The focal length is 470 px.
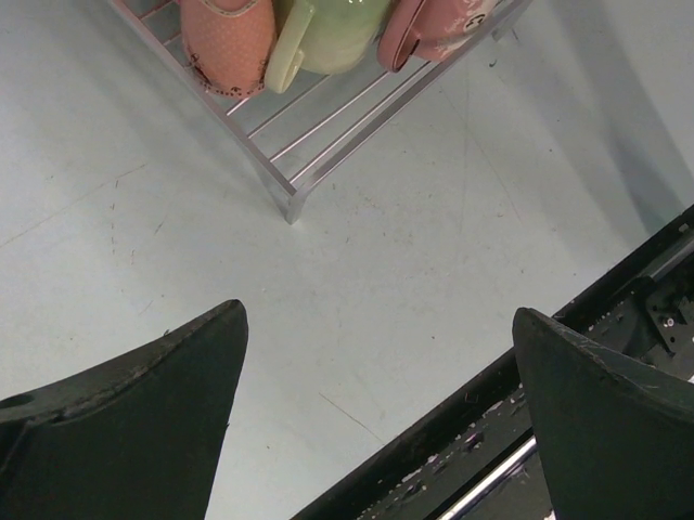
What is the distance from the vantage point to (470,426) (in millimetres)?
425

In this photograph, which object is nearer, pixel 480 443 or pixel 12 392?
pixel 12 392

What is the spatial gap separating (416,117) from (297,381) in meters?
0.271

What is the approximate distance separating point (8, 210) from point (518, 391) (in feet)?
1.505

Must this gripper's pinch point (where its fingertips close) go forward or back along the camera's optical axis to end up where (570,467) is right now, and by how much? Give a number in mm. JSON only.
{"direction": "back", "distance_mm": 50}

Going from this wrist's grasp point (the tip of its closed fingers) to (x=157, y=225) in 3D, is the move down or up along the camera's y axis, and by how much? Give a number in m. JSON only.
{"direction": "up", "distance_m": 0.046}

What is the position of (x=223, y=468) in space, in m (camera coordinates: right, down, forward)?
(-0.098, 0.168, 0.381)

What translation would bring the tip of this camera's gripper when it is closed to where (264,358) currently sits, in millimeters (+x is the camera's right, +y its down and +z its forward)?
(-78, 64, 247)

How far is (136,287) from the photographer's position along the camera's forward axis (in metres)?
0.382

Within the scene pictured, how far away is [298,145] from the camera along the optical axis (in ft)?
1.379

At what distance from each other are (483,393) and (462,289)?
102 mm

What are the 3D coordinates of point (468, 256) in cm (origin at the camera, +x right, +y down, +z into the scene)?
(11.9, -0.4, 44.6)

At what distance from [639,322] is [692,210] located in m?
0.160

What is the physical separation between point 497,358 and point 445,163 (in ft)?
0.646

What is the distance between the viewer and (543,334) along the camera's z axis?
11.6cm

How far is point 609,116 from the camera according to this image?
1.642 feet

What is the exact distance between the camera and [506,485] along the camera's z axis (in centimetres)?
42.5

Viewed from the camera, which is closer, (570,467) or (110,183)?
(570,467)

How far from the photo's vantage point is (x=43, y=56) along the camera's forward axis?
38.6 centimetres

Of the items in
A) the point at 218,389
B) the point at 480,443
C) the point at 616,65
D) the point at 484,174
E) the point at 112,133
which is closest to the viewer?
the point at 218,389

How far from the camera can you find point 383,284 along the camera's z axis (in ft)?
1.393

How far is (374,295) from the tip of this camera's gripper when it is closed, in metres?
0.274

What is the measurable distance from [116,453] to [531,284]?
1.441 ft

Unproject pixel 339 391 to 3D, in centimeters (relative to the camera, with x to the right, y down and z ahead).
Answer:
(-0.5, 11.5, 40.6)

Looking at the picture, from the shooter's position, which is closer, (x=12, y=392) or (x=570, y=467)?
(x=570, y=467)

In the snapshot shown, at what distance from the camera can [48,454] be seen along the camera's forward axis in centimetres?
6.5

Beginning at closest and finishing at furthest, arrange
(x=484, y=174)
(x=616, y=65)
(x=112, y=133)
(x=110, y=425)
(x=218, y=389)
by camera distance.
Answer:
(x=110, y=425) → (x=218, y=389) → (x=112, y=133) → (x=484, y=174) → (x=616, y=65)
